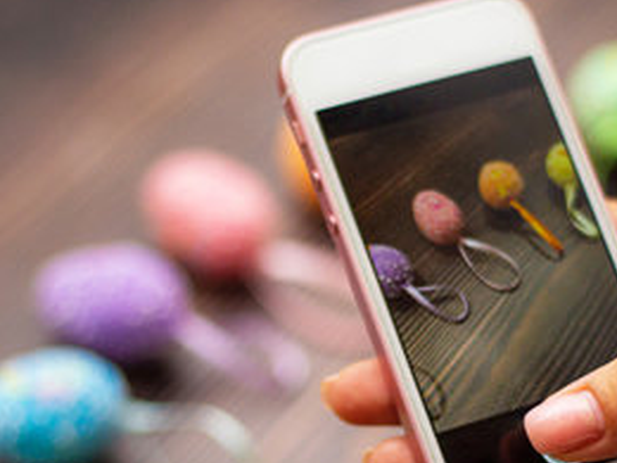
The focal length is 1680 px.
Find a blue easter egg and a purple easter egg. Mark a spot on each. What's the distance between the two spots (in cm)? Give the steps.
Blue easter egg: at (48, 409), depth ≈ 40.5 cm
Purple easter egg: at (112, 300), depth ≈ 43.0 cm
Offset across the image ≈ 3.0 cm
Depth offset = 43.0 - 40.5 = 2.5 cm
Distance = √(offset across the image² + depth offset²) = √(3.0² + 2.5²) = 3.9 cm
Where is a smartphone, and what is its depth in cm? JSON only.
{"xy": [480, 271], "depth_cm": 37.2}
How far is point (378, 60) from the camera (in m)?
0.376
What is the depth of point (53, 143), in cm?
48.1
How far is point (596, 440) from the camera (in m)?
0.347
